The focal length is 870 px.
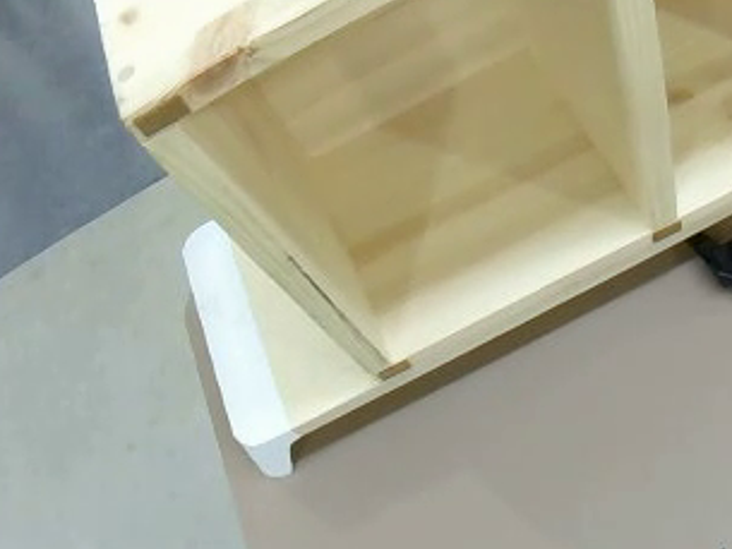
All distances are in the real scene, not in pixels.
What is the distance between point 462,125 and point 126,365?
1326mm

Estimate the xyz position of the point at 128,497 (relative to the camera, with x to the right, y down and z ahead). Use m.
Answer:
(-0.468, 0.430, 1.621)

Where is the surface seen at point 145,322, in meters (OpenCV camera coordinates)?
(-0.466, 0.096, 1.794)

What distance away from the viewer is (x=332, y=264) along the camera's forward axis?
0.51m

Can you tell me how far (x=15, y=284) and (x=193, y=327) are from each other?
150.5 centimetres

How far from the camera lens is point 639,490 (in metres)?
0.51

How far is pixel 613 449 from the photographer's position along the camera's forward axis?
1.728 ft

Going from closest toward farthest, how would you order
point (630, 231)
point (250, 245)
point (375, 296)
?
point (250, 245) → point (630, 231) → point (375, 296)

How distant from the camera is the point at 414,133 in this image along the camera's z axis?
61.0 cm

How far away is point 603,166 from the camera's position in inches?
21.71

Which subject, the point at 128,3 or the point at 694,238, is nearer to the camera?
the point at 128,3

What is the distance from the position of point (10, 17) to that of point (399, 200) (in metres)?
2.43

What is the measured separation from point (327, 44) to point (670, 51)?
234 millimetres

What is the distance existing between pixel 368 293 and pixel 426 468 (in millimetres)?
122

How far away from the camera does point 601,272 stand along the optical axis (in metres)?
0.53

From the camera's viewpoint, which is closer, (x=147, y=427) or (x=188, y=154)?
(x=188, y=154)

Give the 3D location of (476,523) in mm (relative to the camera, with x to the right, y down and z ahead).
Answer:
(71, 159, 536)

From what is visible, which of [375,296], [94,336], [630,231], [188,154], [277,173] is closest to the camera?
[188,154]

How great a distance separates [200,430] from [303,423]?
1128 millimetres

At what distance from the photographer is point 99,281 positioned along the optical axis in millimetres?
1896

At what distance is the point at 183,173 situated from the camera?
14.21 inches

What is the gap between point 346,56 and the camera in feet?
1.88

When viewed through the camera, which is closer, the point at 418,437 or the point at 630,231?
the point at 630,231
